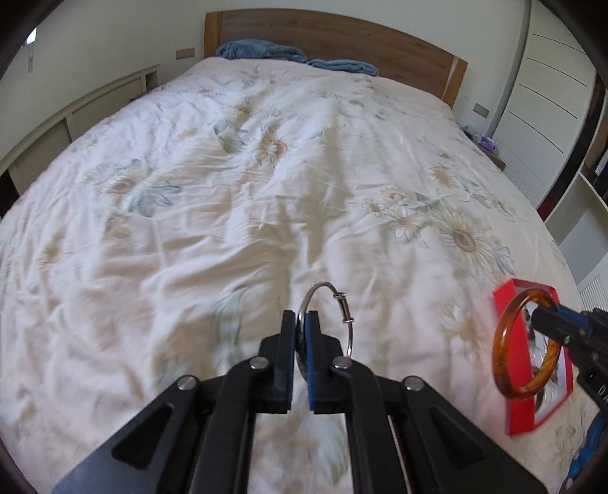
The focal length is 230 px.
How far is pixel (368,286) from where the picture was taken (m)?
approximately 0.236 m
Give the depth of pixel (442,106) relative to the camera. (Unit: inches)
approximately 38.5 in
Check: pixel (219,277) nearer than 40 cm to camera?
yes
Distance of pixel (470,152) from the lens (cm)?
approximately 66.7 cm
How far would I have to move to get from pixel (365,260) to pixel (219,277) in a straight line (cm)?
approximately 15.6 cm
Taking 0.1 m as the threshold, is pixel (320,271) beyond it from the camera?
yes
